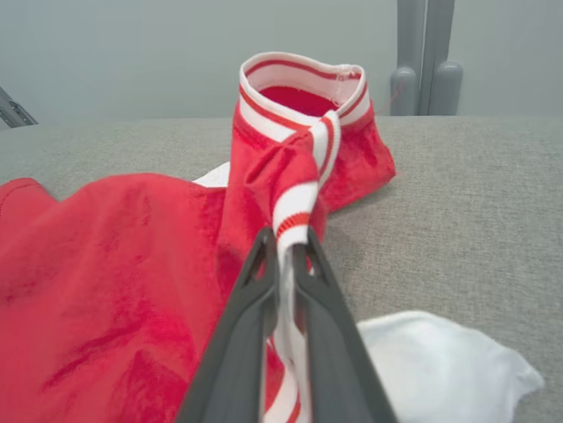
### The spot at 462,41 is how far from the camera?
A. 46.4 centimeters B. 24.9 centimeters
A. 46.4 centimeters

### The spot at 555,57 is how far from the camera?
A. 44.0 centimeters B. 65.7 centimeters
A. 44.0 centimeters

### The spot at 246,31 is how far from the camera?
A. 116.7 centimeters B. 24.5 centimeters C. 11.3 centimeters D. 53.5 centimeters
D. 53.5 centimeters

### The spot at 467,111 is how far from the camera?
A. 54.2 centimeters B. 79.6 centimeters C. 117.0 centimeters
A. 54.2 centimeters

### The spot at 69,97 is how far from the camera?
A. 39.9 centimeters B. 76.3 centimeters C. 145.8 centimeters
B. 76.3 centimeters

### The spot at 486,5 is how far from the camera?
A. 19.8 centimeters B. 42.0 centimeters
B. 42.0 centimeters

